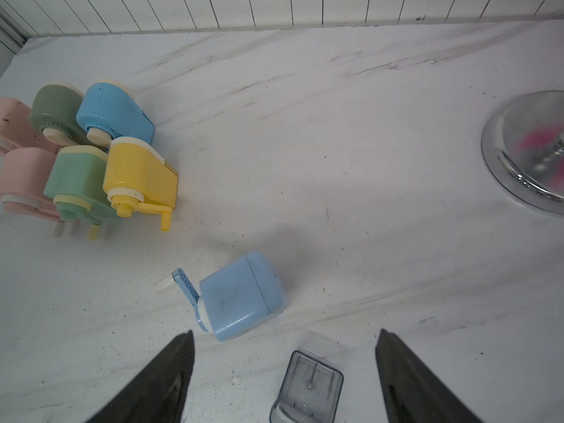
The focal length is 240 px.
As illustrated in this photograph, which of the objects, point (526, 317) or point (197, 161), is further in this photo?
point (197, 161)

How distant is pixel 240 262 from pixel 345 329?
135 millimetres

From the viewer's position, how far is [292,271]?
28.2 centimetres

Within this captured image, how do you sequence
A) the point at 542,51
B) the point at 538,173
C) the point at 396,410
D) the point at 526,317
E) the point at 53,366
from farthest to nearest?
the point at 542,51 → the point at 53,366 → the point at 538,173 → the point at 526,317 → the point at 396,410

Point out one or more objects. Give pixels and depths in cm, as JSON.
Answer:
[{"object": "tray", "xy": [308, 388], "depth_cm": 23.8}]

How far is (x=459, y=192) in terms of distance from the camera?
287 mm

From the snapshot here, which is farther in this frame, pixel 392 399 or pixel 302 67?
pixel 302 67

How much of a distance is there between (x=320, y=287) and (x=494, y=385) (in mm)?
178

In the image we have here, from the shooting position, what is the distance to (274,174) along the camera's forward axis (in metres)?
0.332

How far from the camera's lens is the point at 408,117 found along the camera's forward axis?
1.097 feet

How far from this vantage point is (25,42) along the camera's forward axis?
58.9 cm

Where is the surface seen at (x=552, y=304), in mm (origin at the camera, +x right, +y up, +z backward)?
(272, -87, -234)

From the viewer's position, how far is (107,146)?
1.084 feet

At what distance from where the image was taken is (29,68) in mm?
518

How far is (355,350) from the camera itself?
0.245m

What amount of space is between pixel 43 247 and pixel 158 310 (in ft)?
0.684

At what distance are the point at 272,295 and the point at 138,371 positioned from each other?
0.194 metres

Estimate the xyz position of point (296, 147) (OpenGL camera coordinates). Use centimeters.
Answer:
(2.1, 8.6, -34.3)
